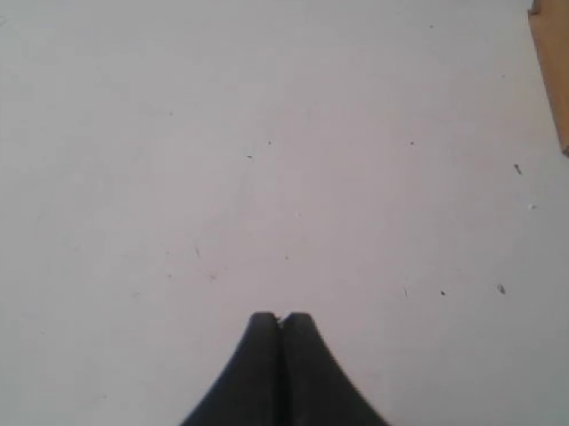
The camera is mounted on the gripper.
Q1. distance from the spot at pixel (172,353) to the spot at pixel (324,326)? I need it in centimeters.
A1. approx. 6.1 cm

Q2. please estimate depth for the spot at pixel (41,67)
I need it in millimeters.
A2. approx. 365 mm

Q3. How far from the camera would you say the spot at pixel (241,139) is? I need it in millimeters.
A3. approx. 304 mm

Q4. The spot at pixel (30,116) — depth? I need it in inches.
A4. approx. 13.0 in

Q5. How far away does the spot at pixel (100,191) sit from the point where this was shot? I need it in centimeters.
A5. approx. 28.5 cm

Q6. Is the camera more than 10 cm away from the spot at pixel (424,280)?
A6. yes

